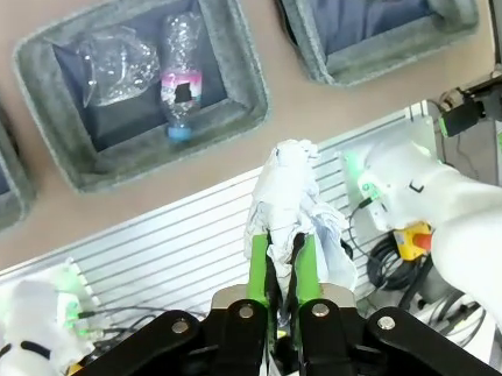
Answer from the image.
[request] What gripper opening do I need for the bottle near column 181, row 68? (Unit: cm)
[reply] 5.3 centimetres
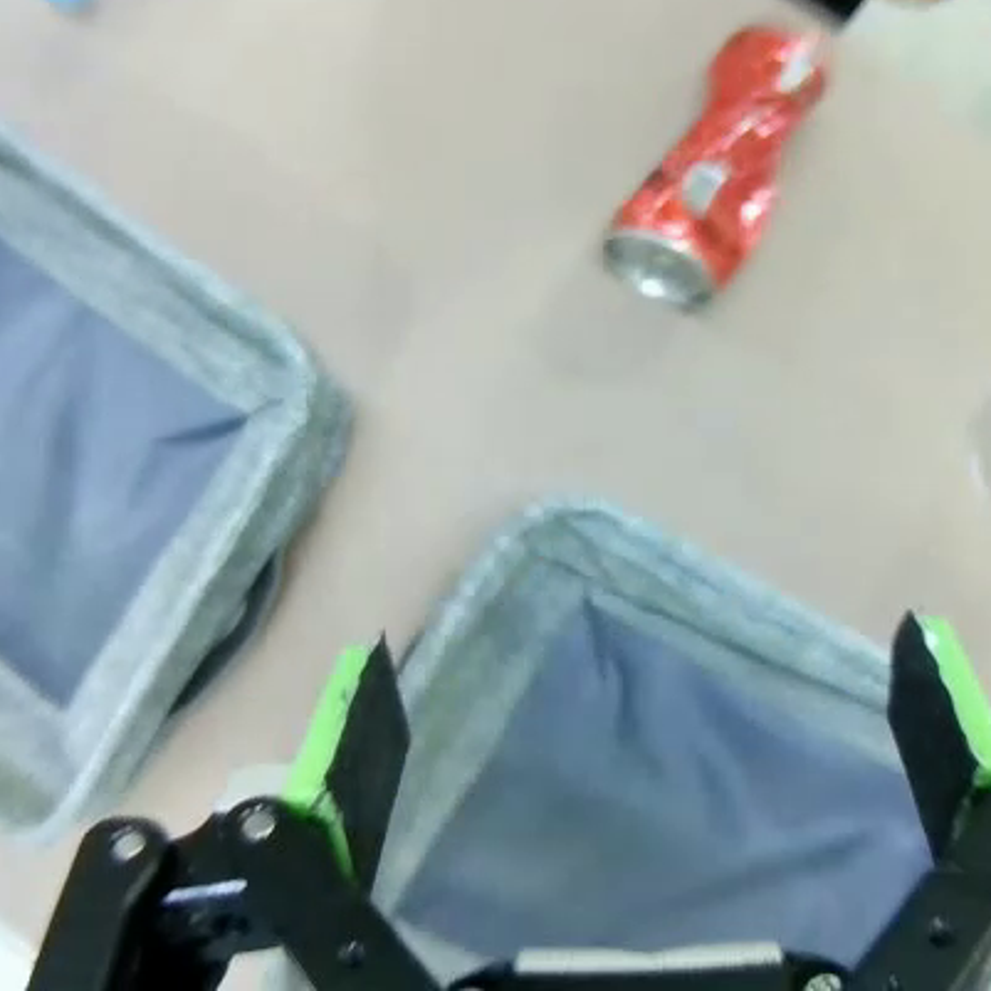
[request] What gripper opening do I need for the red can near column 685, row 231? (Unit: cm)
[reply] 4.7 centimetres
